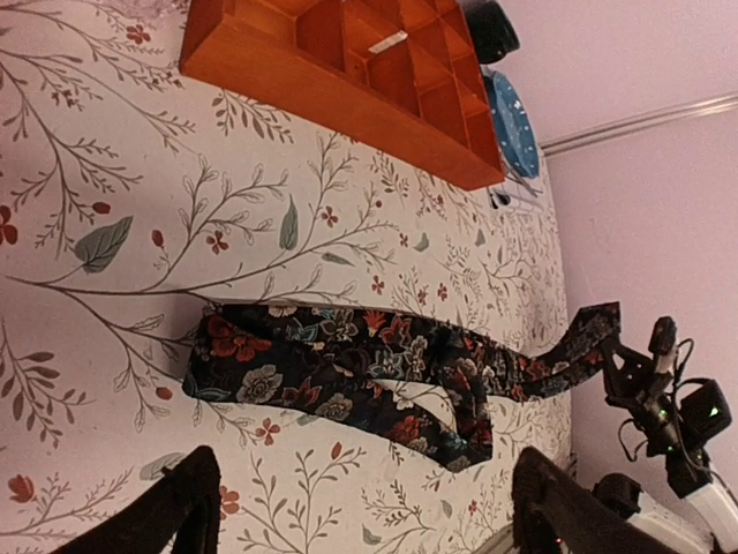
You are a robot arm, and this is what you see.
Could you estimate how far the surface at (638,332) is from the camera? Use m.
0.691
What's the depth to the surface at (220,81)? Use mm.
198
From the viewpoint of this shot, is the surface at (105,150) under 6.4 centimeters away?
no
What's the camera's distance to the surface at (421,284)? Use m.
0.330
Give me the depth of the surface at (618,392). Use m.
0.423
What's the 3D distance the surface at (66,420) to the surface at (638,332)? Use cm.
90.6
